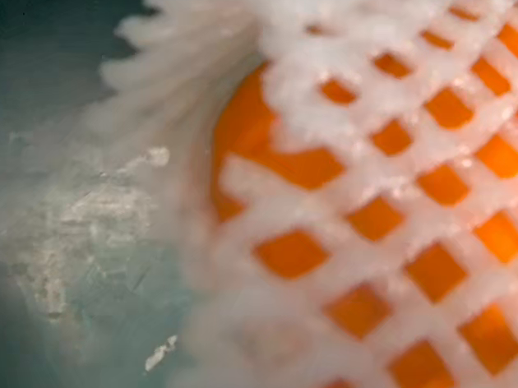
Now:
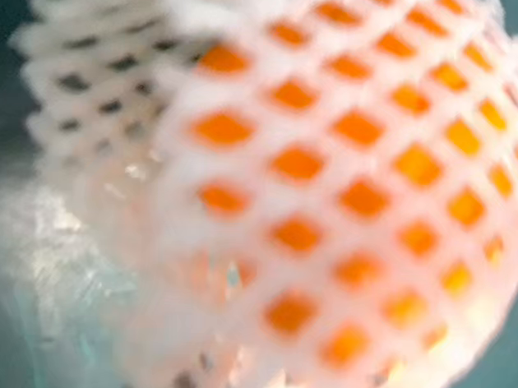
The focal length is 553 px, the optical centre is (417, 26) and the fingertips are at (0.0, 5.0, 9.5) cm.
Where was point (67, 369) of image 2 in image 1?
[70, 342]
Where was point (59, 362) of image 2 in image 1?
[63, 336]
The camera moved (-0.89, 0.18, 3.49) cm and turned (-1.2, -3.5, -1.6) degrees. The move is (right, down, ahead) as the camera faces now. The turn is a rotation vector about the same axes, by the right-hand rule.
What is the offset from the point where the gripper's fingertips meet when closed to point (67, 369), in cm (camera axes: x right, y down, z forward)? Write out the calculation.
Same point in image 1: (70, 342)
Lens distortion: small
Corrected for the turn = (70, 342) rotated by (1.2, 3.5, 1.6) degrees = (111, 307)
Disparity in y = 307 − 369 = -62 px
Pixels from centre = 307 − 26 = 281 px
Depth = (focal length × move down − pixels from centre × move ahead) / disparity = (553 × 0.18 − 281 × 3.49) / (-62) = (99.54 − 980.69) / (-62) = -881.15 / (-62) = 14.2 cm
Right of the camera ≈ -9.0 cm
Down from the camera ≈ 8.2 cm
Offset = (right, down, depth) − fingertips = (-9.0, 8.2, 14.2) − (0.0, 5.0, 9.5) = (-9.0, 3.2, 4.7) cm
Between the fingers? no
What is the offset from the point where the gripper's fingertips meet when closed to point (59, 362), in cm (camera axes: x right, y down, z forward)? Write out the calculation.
Same point in image 1: (63, 336)
Lens distortion: small
Corrected for the turn = (63, 336) rotated by (1.2, 3.5, 1.6) degrees = (105, 301)
Disparity in y = 301 − 362 = -61 px
Pixels from centre = 301 − 26 = 275 px
Depth = (focal length × move down − pixels from centre × move ahead) / disparity = (553 × 0.18 − 275 × 3.49) / (-61) = (99.54 − 959.75) / (-61) = -860.21 / (-61) = 14.1 cm
Right of the camera ≈ -9.2 cm
Down from the camera ≈ 8.0 cm
Offset = (right, down, depth) − fingertips = (-9.2, 8.0, 14.1) − (0.0, 5.0, 9.5) = (-9.2, 3.0, 4.6) cm
Between the fingers? no
